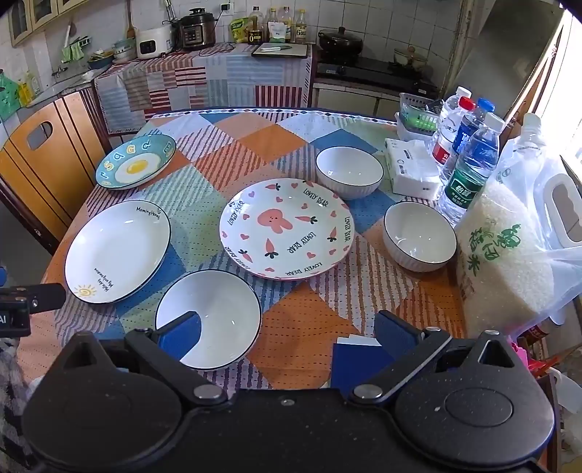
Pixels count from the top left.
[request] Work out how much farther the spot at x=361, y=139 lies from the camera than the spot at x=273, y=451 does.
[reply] Approx. 57.7 centimeters.
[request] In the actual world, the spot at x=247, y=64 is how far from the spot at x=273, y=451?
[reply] Approx. 151.8 centimeters.
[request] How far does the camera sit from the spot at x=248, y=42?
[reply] Approx. 129.0 centimeters.
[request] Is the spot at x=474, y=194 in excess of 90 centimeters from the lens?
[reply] No.
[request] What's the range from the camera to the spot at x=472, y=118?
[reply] Approx. 34.1 centimeters.
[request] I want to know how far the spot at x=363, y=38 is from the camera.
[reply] Approx. 128.3 centimeters.
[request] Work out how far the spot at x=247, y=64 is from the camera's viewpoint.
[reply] Approx. 115.2 centimeters.
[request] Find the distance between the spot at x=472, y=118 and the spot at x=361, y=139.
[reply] Approx. 31.1 centimeters.
